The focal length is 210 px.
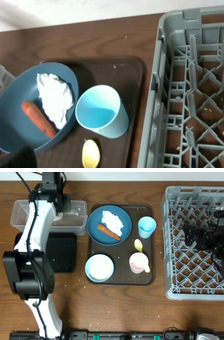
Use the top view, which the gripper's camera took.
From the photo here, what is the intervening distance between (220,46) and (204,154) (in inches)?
8.25

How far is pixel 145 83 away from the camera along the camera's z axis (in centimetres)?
42.7

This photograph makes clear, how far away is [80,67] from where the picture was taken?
20.45 inches

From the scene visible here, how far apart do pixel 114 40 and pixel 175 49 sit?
168mm

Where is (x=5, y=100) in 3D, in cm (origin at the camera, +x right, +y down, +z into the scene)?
(-23.1, 3.6, 48.7)

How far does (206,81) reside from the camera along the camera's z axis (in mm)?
370

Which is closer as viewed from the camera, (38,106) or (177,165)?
(177,165)

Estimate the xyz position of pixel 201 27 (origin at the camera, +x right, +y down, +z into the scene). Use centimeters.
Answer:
(16.5, -10.4, 37.2)

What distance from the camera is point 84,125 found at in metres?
0.337

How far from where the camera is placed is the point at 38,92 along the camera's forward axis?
0.513 meters

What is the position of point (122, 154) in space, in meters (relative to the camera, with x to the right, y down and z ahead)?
(0.019, 0.124, 0.368)

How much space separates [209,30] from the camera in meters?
0.375

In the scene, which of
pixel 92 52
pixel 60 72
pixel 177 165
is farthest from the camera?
pixel 92 52

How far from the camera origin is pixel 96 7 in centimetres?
55.2

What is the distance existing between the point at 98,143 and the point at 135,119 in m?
0.083

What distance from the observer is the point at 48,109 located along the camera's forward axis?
1.479 ft

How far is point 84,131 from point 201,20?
30.3 centimetres

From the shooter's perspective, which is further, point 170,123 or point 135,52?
point 135,52

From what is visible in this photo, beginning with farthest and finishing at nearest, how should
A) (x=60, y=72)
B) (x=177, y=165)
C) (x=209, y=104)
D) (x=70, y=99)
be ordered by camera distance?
(x=60, y=72)
(x=70, y=99)
(x=209, y=104)
(x=177, y=165)

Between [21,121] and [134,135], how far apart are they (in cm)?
26.2

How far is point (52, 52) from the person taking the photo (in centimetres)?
59.0

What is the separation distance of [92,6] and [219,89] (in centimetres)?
37.5
